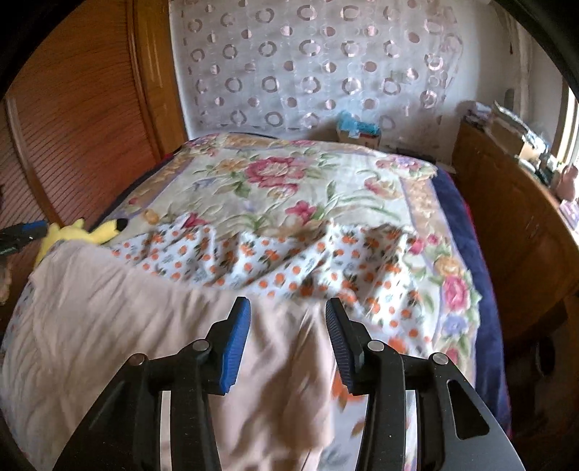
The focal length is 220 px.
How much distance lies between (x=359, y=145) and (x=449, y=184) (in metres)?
0.746

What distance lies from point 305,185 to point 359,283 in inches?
18.65

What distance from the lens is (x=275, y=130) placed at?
5.621 feet

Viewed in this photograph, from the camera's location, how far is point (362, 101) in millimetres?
1391

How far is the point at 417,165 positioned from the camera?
956 mm

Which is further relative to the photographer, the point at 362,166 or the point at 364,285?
the point at 362,166

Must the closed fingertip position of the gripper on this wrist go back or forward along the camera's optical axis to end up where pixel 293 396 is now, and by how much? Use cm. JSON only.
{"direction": "forward", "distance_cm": 4.6}

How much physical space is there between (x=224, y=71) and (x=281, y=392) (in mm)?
2028

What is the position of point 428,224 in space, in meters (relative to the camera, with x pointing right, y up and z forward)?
(0.502, 0.084, 0.696)

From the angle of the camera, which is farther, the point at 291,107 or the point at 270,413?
the point at 291,107

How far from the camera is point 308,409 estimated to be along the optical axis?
6.53 inches

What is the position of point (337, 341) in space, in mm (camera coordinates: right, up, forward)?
(22, -43, 95)

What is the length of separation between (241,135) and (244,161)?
11.92 inches

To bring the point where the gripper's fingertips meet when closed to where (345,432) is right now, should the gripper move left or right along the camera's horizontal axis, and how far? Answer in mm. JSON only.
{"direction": "right", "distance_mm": 52}

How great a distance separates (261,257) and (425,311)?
0.452m

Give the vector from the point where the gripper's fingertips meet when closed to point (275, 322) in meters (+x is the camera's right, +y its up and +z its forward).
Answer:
(-0.016, -0.045, 0.101)

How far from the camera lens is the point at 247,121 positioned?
1.689m

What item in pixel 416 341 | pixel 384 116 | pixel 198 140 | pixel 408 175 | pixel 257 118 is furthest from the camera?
pixel 257 118

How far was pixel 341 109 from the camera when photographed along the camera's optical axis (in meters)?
1.483

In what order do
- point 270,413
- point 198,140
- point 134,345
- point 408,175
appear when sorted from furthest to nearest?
point 198,140
point 408,175
point 134,345
point 270,413

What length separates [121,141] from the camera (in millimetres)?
722

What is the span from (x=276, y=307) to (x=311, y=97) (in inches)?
68.24

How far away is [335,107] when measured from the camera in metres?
1.474

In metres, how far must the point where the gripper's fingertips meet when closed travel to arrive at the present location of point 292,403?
0.116

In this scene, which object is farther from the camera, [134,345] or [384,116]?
[384,116]

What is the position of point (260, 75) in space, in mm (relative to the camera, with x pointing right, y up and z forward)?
(-232, 1344, 1361)

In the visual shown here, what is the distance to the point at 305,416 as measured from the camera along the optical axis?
161 mm
